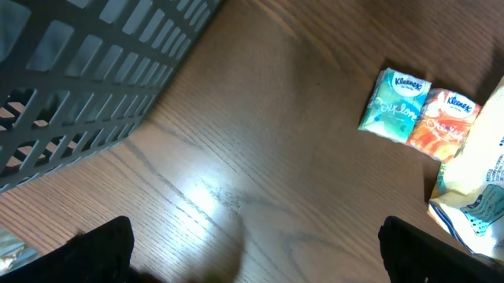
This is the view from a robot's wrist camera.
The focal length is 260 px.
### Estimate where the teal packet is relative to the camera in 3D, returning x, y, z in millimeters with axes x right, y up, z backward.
(165, 57, -281)

